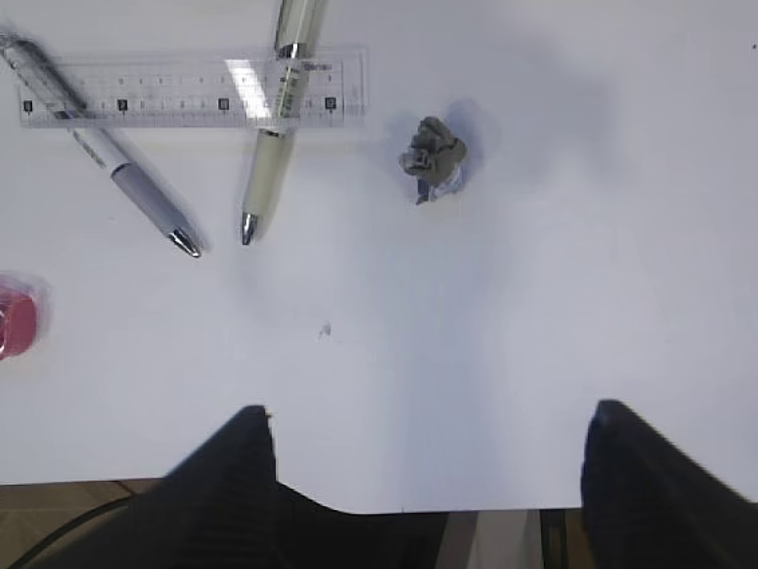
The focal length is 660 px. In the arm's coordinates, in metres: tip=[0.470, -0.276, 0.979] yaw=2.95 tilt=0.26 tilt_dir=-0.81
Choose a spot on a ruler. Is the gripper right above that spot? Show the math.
Ruler: at (158, 91)
Where the gripper would land: (502, 229)
Gap right in the picture ≈ -0.162 m
Gap up in the picture ≈ 0.058 m
Picture right, in the arm's axes = (cos(yaw), sin(yaw)) = (cos(2.95), sin(2.95)) = (-0.982, 0.190)
Picture up, in the arm's axes = (-sin(yaw), cos(yaw)) = (-0.190, -0.982)
Move = gap right × picture right + gap up × picture up = -0.162 × (-0.982, 0.190) + 0.058 × (-0.190, -0.982) = (0.148, -0.088) m
Goal = tip + move = (0.470, -0.276) + (0.148, -0.088) = (0.618, -0.364) m
Length of the move = √(0.148² + (-0.088)²) = 0.172 m
Lined up (within 0.02 m)? 0.172 ≥ 0.02, so no
